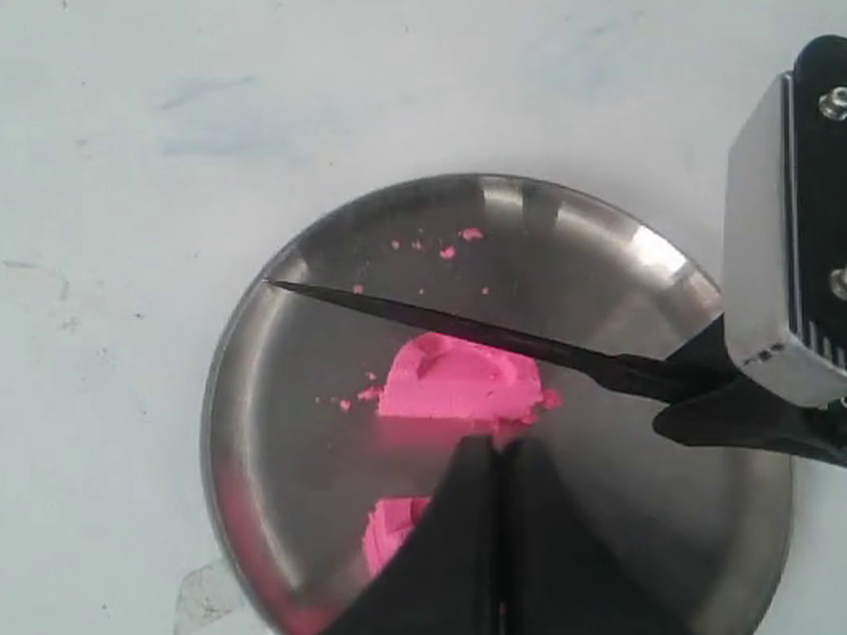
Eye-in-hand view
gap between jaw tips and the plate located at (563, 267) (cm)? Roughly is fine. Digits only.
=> 30
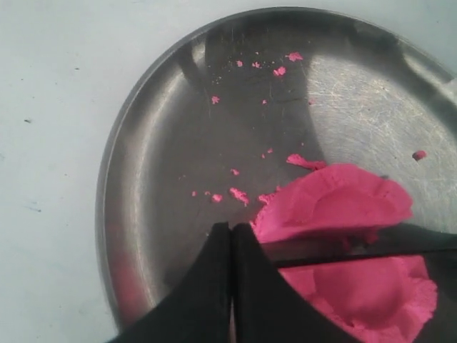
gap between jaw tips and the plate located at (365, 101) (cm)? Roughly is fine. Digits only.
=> 16
